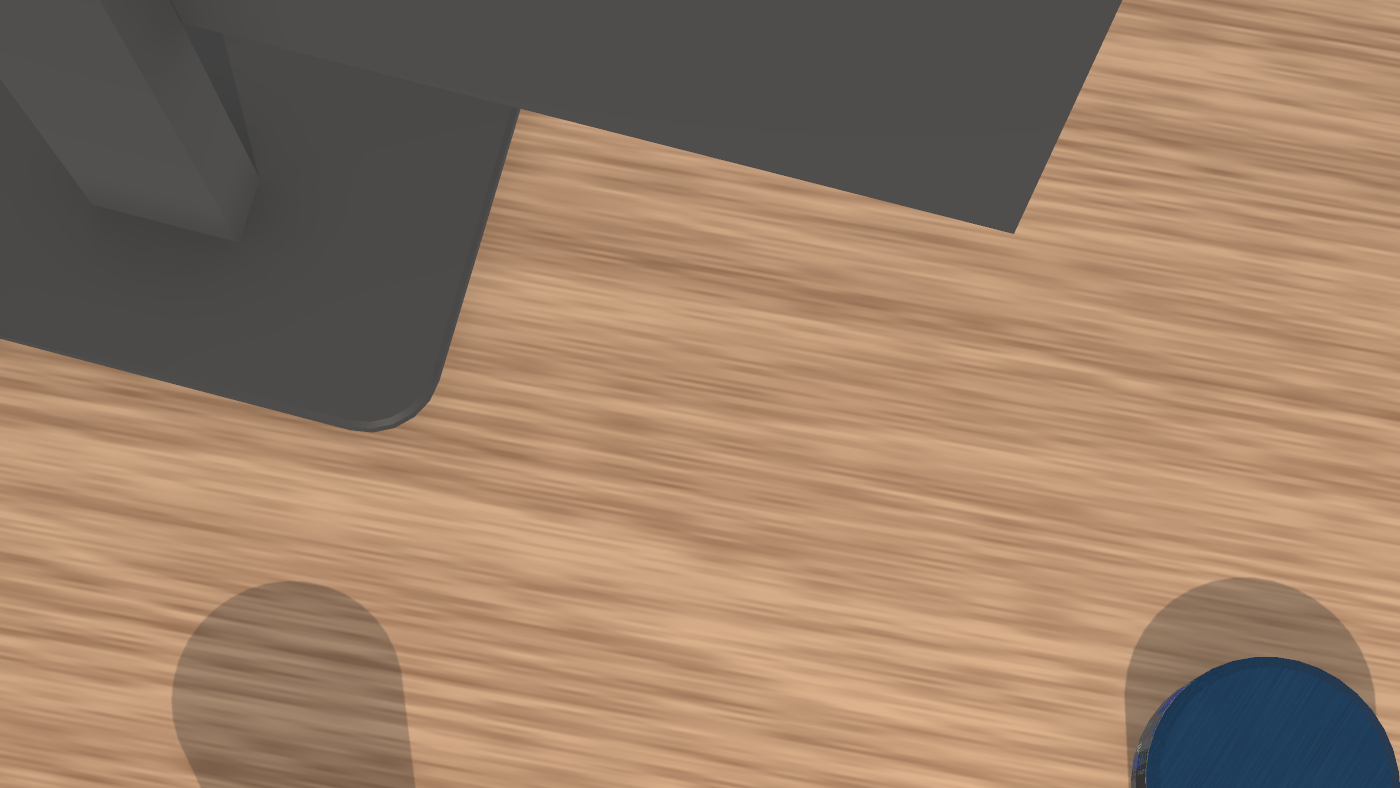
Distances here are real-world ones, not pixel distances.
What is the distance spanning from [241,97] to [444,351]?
122 mm

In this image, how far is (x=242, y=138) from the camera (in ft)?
2.857

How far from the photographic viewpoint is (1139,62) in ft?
2.931

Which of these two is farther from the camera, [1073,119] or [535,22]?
[1073,119]

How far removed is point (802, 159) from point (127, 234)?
11.16 inches

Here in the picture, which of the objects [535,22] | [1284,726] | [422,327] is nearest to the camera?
[535,22]

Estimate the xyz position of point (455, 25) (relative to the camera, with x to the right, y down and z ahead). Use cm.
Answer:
(-6.9, -10.3, 67.3)

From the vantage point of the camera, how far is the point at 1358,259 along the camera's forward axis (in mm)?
876

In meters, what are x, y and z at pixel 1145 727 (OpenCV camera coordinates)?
(0.154, 0.115, 0.829)

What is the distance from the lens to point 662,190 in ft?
2.884

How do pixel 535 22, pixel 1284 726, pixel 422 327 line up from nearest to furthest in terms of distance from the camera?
1. pixel 535 22
2. pixel 1284 726
3. pixel 422 327

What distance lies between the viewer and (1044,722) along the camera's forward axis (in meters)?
0.834

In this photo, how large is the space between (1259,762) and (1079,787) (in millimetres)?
65

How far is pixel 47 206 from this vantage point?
0.864 meters

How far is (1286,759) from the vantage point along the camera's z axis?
79.8 centimetres

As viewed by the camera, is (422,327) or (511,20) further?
(422,327)

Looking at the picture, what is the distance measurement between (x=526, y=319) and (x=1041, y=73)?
0.310 m

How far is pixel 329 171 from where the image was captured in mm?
868

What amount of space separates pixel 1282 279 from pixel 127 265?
1.370 feet

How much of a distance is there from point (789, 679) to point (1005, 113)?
0.898ft

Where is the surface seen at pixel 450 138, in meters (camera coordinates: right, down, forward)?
(-0.091, -0.093, 0.872)

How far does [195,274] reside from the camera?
0.858 meters
